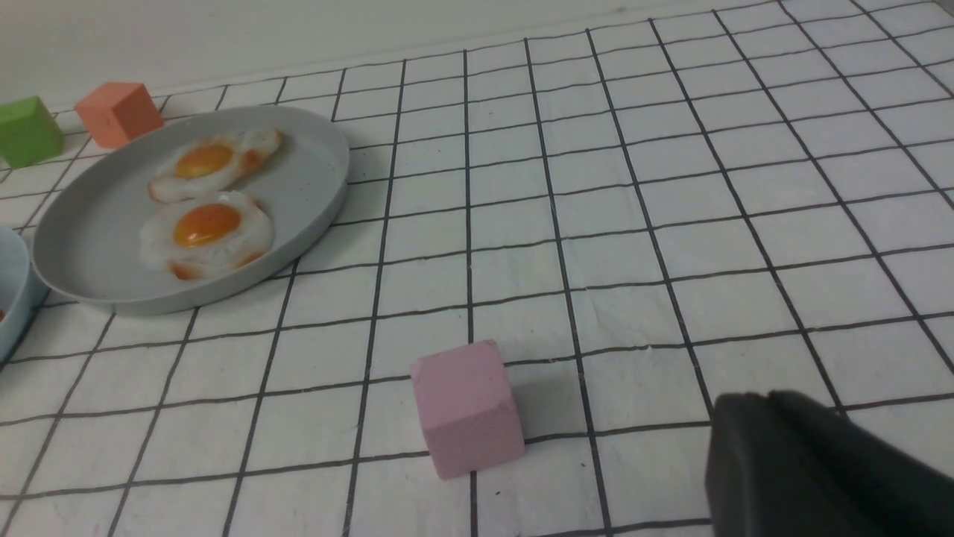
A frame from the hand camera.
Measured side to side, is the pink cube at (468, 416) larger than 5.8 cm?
No
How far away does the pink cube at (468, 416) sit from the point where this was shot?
Roughly 24.0 cm from the viewpoint.
